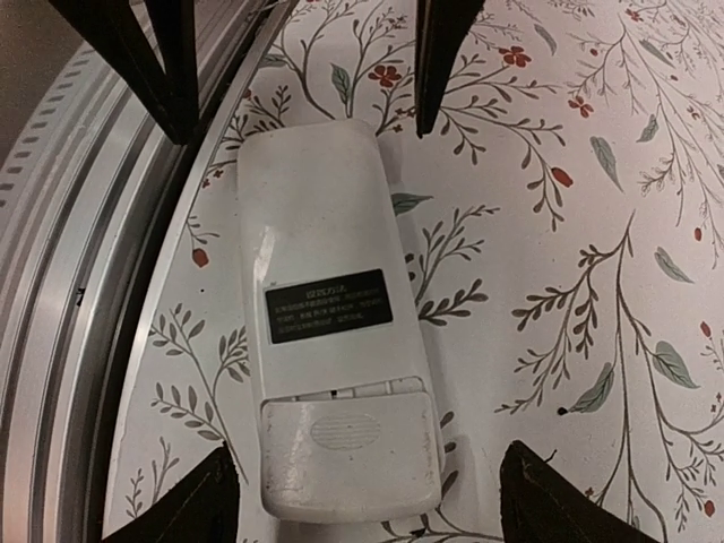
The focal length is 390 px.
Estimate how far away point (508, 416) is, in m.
0.12
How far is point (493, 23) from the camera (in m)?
0.19
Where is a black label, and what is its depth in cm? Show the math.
Position in the image: (347, 302)
Opposite edges: (269, 317), (387, 295)
Apparent size = sqrt((387 - 269)^2 + (317 - 295)^2) = 120 px
Physical size ≈ 3.6 cm
Depth = focal length * physical size / apparent size = 390 * 3.6 / 120 = 11.7 cm
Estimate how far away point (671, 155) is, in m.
0.16
